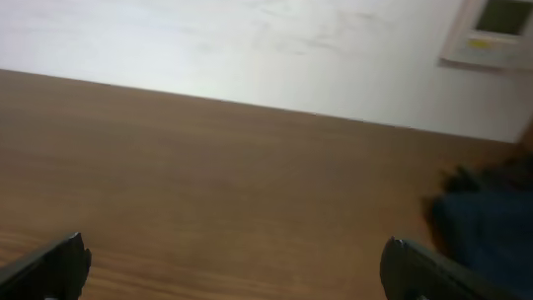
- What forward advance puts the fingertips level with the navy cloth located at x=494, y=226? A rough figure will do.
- about 20 cm
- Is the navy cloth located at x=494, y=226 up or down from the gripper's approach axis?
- down
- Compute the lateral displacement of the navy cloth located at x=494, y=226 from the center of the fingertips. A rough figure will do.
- 28 cm right
